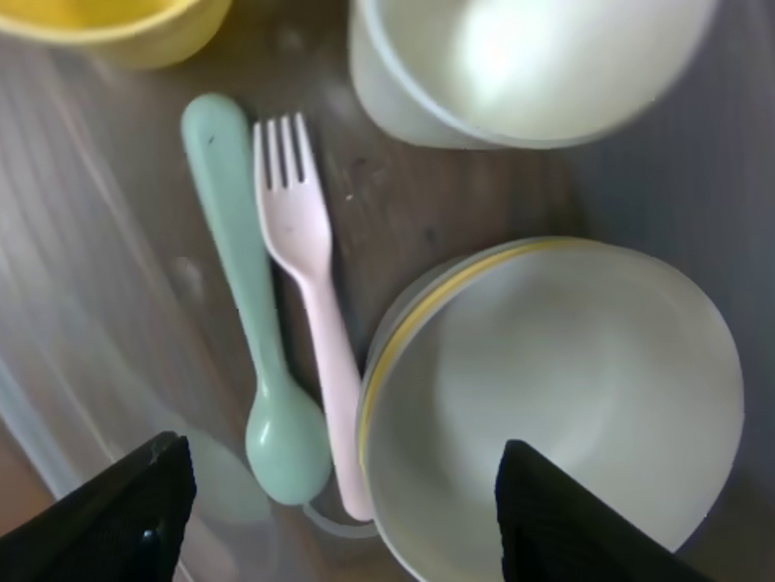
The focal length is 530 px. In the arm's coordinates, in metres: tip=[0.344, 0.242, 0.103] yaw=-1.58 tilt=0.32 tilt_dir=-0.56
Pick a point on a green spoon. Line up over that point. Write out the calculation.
Green spoon: pixel (255, 322)
Where the gripper would land: (289, 329)
Error right in the picture ≈ -0.013 m
Error up in the picture ≈ 0.005 m
Picture right, in the arm's axes = (cos(yaw), sin(yaw)) = (cos(-1.58), sin(-1.58)) = (-0.009, -1.000)
Picture up, in the arm's axes = (-sin(yaw), cos(yaw)) = (1.000, -0.009)
Move = error right × picture right + error up × picture up = -0.013 × (-0.009, -1.000) + 0.005 × (1.000, -0.009) = (0.005, 0.013) m
Goal = tip + move = (0.344, 0.242) + (0.005, 0.013) = (0.349, 0.255) m
Length of the move = √(0.005² + 0.013²) = 0.014 m
Lined up before the move (within 0.02 m)? 0.014 < 0.02, so yes
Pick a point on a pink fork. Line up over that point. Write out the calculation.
Pink fork: pixel (309, 306)
Where the gripper would land: (289, 329)
Error right in the picture ≈ 0.007 m
Error up in the picture ≈ 0.011 m
Picture right, in the arm's axes = (cos(yaw), sin(yaw)) = (cos(-1.58), sin(-1.58)) = (-0.009, -1.000)
Picture up, in the arm's axes = (-sin(yaw), cos(yaw)) = (1.000, -0.009)
Move = error right × picture right + error up × picture up = 0.007 × (-0.009, -1.000) + 0.011 × (1.000, -0.009) = (0.011, -0.007) m
Goal = tip + move = (0.344, 0.242) + (0.011, -0.007) = (0.355, 0.235) m
Length of the move = √(0.011² + (-0.007)²) = 0.013 m
Lined up before the move (within 0.02 m)? 0.013 < 0.02, so yes
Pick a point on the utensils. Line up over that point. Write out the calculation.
Utensils: pixel (338, 399)
Where the gripper would land: (289, 329)
Error right in the picture ≈ 0.017 m
Error up in the picture ≈ -0.024 m
Picture right, in the arm's axes = (cos(yaw), sin(yaw)) = (cos(-1.58), sin(-1.58)) = (-0.009, -1.000)
Picture up, in the arm's axes = (-sin(yaw), cos(yaw)) = (1.000, -0.009)
Move = error right × picture right + error up × picture up = 0.017 × (-0.009, -1.000) + (-0.024) × (1.000, -0.009) = (-0.024, -0.017) m
Goal = tip + move = (0.344, 0.242) + (-0.024, -0.017) = (0.320, 0.225) m
Length of the move = √((-0.024)² + (-0.017)²) = 0.029 m
Lined up before the move (within 0.02 m)? 0.029 ≥ 0.02, so no
